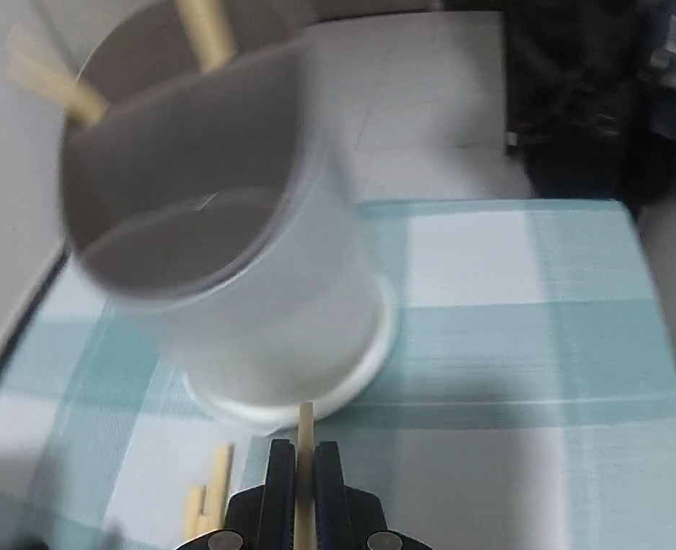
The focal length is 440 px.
[request] Between the table @ x=510, y=345 and pixel x=439, y=375, how far is it? Measure in mm. Answer in JSON.
[reply] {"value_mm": 41}
[request] Between pixel x=92, y=323 and pixel x=168, y=543, how far is it? Measure in mm. Answer in JSON.
[reply] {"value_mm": 187}
[request] Between pixel x=70, y=235 and pixel x=599, y=464, how far is it? Measure in mm. Answer in JSON.
[reply] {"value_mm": 251}
[request] Between pixel x=407, y=86 and pixel x=268, y=88, how far is it? Measure in mm. Answer in JSON.
[reply] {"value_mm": 1374}
[request] Pixel x=268, y=88 is it farther from camera than the table @ x=510, y=345? Answer in JSON.
[reply] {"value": false}
[request] What is the depth value of pixel x=599, y=464? Measure in mm. Answer in JSON.
[reply] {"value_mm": 160}
[request] What's the distance to pixel x=92, y=323 from the camera position? Measure in mm. Answer in JSON.
[reply] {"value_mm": 298}
[request] Which one's further back, pixel x=407, y=86 or pixel x=439, y=375? Answer in JSON.
[reply] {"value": "pixel x=407, y=86"}
